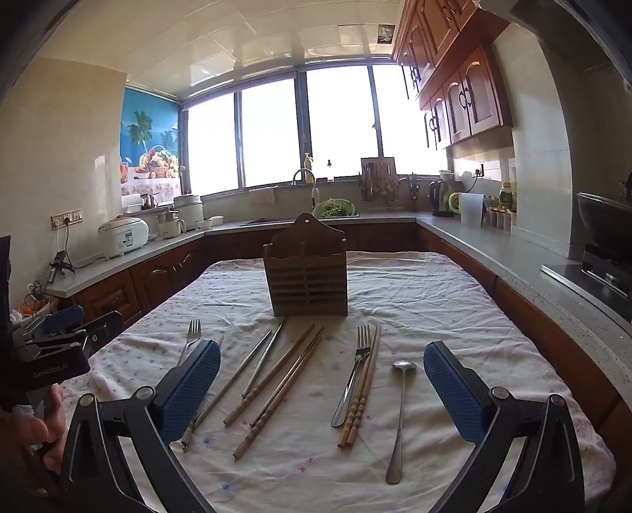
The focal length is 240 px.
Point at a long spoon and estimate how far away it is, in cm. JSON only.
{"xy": [401, 414], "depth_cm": 21.8}
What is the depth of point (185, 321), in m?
0.453
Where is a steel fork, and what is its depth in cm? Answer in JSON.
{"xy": [189, 339], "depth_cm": 38.7}
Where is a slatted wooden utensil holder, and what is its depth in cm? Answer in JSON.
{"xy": [306, 282], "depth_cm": 43.6}
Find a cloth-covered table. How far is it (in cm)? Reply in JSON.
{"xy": [415, 284], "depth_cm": 54.7}
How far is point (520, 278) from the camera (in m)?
0.382
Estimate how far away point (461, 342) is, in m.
0.317
